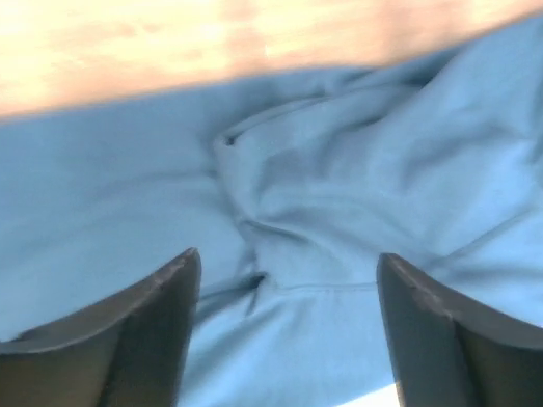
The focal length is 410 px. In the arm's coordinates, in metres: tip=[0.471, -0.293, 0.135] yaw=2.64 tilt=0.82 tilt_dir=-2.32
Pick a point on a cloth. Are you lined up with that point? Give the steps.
Cloth: at (296, 174)
Going straight down, the gripper lands at: (246, 219)
Error right in the image ≈ 0.033 m
Error up in the image ≈ 0.029 m
Image right, in the arm's axes = (cos(yaw), sin(yaw)) = (cos(2.64), sin(2.64)) = (-0.877, 0.481)
Image up, in the arm's axes = (-sin(yaw), cos(yaw)) = (-0.481, -0.877)
Move = error right · image right + error up · image up = 0.033 · (-0.877, 0.481) + 0.029 · (-0.481, -0.877) = (-0.043, -0.010) m
New position = tip + move = (0.471, -0.293) + (-0.043, -0.010) = (0.428, -0.303) m
Length of the move = √((-0.043)² + (-0.010)²) = 0.044 m
Lined up (within 0.02 m)? 0.044 ≥ 0.02, so no
